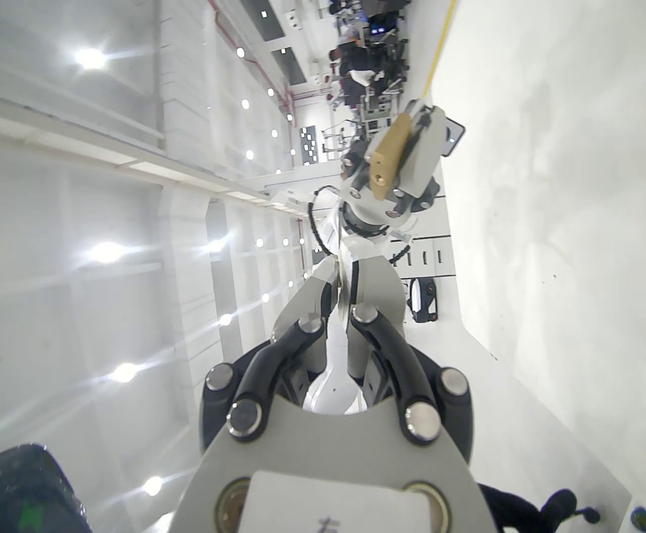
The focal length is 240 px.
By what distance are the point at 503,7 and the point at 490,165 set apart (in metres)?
0.19

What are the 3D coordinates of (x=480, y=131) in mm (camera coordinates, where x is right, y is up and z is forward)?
(245, 205, 375)

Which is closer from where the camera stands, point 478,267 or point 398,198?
point 398,198

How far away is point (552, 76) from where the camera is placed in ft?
0.69

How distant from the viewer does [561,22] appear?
181 mm

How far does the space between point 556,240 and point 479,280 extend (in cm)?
22.0

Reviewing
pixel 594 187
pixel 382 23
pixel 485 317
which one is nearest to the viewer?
pixel 594 187

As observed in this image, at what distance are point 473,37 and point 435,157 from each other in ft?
1.18

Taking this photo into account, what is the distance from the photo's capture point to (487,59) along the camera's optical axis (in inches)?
12.52

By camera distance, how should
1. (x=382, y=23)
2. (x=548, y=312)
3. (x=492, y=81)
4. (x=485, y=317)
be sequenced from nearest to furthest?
(x=548, y=312) → (x=492, y=81) → (x=485, y=317) → (x=382, y=23)

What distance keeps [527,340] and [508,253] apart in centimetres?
11.8

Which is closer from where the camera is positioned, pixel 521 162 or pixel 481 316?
pixel 521 162

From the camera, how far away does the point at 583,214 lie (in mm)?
200

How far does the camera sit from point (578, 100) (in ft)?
0.61

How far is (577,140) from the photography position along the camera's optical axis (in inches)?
7.68

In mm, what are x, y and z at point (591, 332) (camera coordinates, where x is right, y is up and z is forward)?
(238, -65, 204)

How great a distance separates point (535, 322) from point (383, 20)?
16.479 ft

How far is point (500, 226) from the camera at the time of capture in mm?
351

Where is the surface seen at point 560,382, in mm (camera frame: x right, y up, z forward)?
(259, -135, 253)

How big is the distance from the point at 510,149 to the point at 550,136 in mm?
78

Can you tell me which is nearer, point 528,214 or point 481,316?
point 528,214

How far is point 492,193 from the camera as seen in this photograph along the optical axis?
0.36 m

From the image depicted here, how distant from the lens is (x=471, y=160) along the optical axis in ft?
1.38
